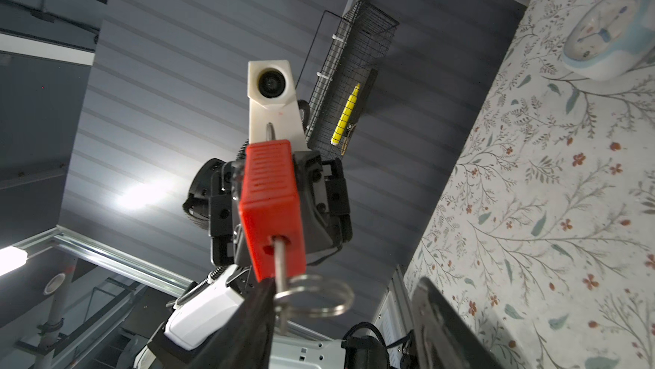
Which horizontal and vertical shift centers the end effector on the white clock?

right 0.318 metres and up 0.076 metres

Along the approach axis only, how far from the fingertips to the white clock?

0.244 metres

